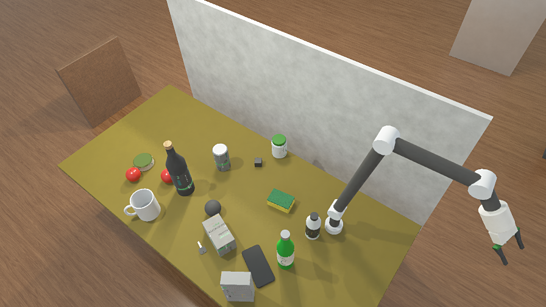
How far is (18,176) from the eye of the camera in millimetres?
2380

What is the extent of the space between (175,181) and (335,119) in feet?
2.320

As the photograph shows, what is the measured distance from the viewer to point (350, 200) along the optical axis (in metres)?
1.171

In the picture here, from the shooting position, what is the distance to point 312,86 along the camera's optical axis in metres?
1.455

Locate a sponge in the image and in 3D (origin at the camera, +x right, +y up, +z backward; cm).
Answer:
(281, 200), at (3.3, -18.9, -142.7)

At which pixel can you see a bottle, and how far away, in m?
[312,226], 1.280 m

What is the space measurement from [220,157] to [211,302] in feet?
2.739

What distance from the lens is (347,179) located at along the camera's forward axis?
173.8 centimetres

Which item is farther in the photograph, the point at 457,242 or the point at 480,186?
the point at 457,242

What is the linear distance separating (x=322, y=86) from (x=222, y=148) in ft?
1.589

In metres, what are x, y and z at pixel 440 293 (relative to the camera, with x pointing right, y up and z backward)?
(0.863, -0.719, -1.829)

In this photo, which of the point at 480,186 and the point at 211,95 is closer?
the point at 480,186

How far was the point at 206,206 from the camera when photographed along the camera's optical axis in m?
1.397

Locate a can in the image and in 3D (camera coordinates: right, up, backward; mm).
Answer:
(221, 157), at (-216, -17, -1491)

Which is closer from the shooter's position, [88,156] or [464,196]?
[88,156]

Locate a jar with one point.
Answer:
(279,146)

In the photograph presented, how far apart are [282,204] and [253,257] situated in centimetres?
23.2

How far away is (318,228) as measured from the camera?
1295mm

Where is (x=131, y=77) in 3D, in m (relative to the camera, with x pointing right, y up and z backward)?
(-1.071, 0.578, -2.689)

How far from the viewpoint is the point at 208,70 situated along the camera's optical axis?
1.875 meters

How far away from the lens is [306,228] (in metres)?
1.320
